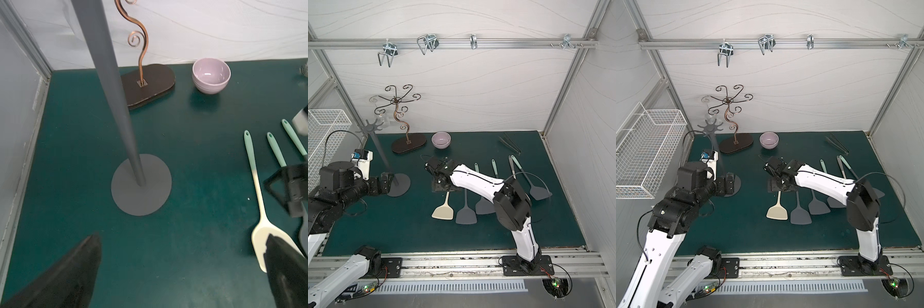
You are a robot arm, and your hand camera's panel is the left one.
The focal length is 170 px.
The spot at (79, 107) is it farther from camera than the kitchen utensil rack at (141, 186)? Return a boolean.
true
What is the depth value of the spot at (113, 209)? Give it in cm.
It's about 40.1 centimetres away.
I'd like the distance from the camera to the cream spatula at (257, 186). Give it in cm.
The cream spatula at (257, 186) sits about 37.9 centimetres away.
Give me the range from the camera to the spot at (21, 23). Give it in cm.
Depth: 48.3 centimetres.
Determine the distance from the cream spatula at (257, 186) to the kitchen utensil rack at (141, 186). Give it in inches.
Best guess: 10.8 inches.
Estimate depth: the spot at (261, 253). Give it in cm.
32.7 centimetres or so.
